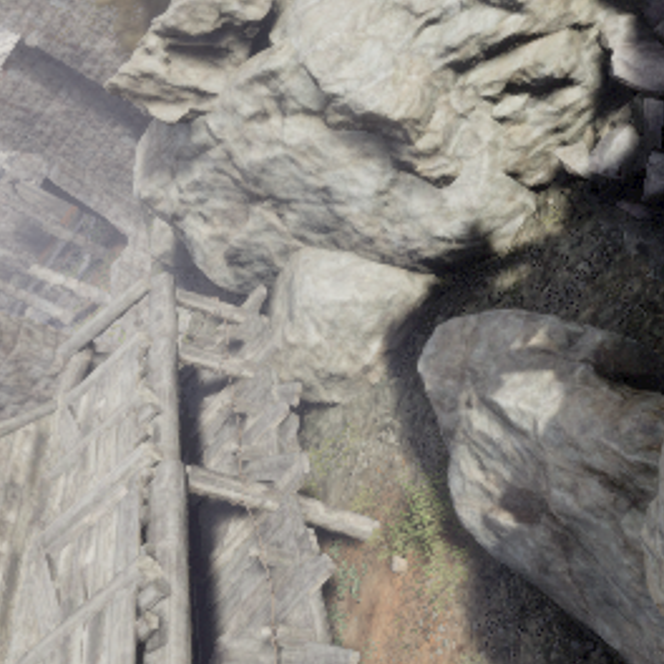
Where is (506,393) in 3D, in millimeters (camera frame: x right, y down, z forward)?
(2314, 748, 10486)

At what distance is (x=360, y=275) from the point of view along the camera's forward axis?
58.0 feet

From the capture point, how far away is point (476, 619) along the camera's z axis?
44.1 feet

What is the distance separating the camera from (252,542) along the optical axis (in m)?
15.5

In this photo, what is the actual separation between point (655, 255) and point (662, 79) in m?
2.97

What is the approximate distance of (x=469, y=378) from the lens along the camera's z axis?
11.8 meters

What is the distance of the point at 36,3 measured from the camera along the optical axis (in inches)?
1164

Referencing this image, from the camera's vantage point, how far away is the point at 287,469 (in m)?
15.6

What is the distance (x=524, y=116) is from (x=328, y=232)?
5.42 meters

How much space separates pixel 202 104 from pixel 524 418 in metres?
11.3

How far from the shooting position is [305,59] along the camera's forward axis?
1553 cm

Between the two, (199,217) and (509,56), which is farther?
(199,217)

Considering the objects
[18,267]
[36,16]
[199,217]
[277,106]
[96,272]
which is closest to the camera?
[277,106]

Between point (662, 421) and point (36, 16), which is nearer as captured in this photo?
point (662, 421)

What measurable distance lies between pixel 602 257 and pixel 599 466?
570 cm

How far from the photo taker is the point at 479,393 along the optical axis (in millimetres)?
11309

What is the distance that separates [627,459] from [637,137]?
6.61m

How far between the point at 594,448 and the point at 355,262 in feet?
31.9

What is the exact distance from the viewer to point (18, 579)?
47.4ft

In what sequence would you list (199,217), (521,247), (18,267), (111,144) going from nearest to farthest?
(521,247)
(199,217)
(111,144)
(18,267)

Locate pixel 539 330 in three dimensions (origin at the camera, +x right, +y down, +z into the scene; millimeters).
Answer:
(2789, -52, 10534)

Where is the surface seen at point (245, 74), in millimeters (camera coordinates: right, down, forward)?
(-1766, -5469, 16700)

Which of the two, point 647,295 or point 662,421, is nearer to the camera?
point 662,421
